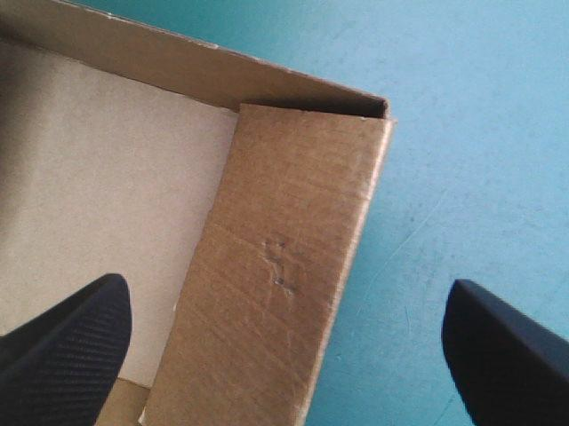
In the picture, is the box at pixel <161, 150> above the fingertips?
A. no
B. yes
B.
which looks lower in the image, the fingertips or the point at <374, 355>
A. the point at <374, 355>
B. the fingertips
A.
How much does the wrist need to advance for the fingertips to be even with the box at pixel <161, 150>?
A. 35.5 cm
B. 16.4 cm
B.
